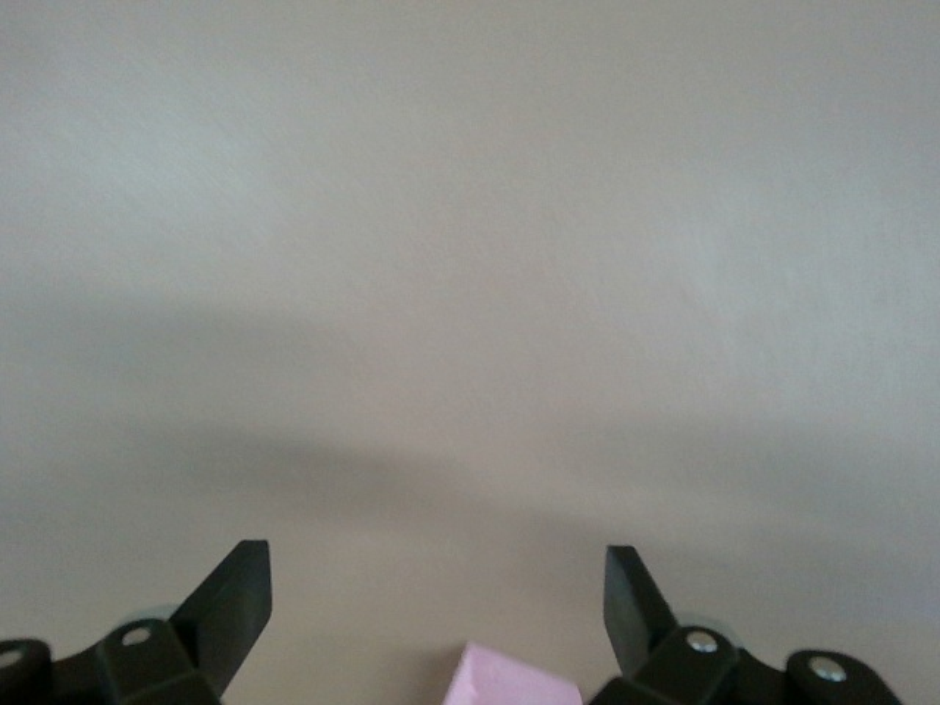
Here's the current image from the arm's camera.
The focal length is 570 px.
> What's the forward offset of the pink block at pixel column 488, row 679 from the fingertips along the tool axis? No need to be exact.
11 centimeters
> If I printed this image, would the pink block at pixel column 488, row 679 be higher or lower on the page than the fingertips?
lower
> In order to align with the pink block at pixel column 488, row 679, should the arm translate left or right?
right
